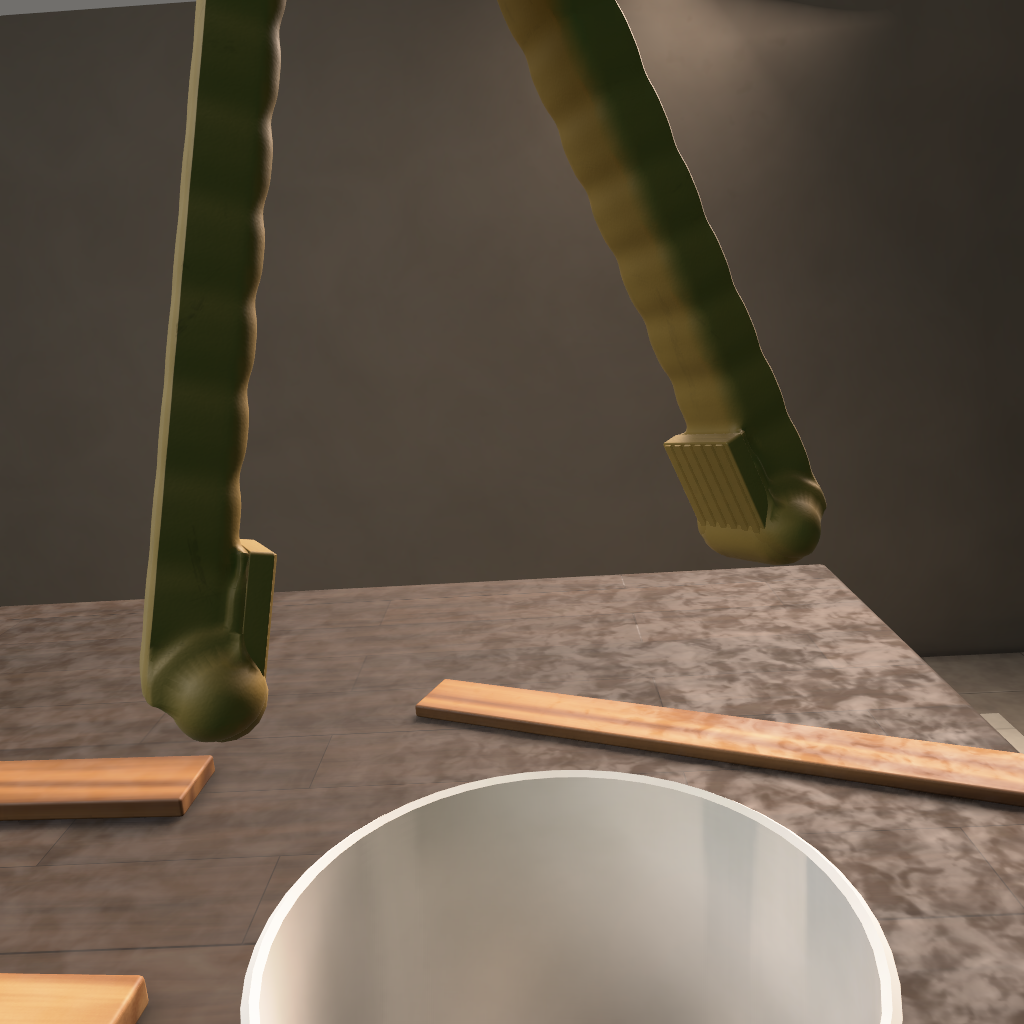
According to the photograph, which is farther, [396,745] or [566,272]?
[566,272]

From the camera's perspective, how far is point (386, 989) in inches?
21.73

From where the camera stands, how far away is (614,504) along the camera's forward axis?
10.358 ft

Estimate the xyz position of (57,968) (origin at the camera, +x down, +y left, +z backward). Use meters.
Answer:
(0.405, 0.403, -0.802)

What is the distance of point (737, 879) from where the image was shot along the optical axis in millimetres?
535

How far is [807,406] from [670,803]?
2.717m

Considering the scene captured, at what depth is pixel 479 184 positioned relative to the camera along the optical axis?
2.904 metres

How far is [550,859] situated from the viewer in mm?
587

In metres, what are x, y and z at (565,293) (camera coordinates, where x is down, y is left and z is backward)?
(-0.721, -0.176, -2.983)

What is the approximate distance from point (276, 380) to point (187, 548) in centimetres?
300.0

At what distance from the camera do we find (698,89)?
2.823m

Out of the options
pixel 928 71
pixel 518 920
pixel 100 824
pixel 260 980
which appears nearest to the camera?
pixel 260 980

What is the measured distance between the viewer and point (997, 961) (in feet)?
2.442

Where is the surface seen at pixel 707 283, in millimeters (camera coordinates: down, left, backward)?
(-62, -53, -246)

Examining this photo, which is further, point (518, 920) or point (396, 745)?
point (396, 745)

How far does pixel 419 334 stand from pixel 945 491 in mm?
1884

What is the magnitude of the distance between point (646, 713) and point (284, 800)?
1.501ft

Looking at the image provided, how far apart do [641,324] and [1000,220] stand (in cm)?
118.4

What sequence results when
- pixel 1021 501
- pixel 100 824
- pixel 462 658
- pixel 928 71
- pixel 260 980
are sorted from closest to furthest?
pixel 260 980, pixel 100 824, pixel 462 658, pixel 928 71, pixel 1021 501

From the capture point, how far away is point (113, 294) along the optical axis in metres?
3.010

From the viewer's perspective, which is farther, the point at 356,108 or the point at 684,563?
the point at 684,563

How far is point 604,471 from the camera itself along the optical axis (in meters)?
3.129

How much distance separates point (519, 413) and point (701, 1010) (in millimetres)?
2591
